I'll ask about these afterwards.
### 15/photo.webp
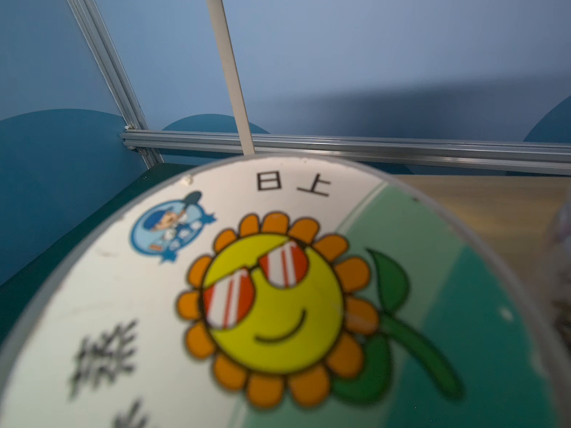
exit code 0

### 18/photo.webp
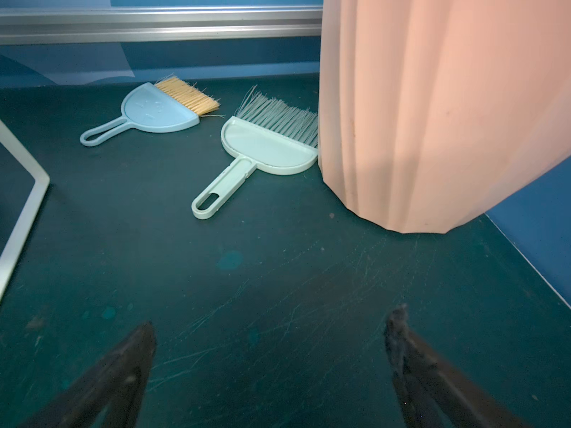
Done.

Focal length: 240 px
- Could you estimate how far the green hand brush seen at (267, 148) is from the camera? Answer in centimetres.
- 26.0 cm
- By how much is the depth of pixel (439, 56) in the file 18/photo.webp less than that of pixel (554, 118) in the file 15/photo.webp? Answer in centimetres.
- 22.1 cm
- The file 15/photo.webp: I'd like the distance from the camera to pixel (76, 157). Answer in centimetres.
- 48.1 cm
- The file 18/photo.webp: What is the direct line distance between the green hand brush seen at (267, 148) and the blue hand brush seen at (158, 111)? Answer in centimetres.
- 15.4 cm
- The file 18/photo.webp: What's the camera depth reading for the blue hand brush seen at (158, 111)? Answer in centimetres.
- 28.6 cm
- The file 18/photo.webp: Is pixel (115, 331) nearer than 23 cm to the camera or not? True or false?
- True
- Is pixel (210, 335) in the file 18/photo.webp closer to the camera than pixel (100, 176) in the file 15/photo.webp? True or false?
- True
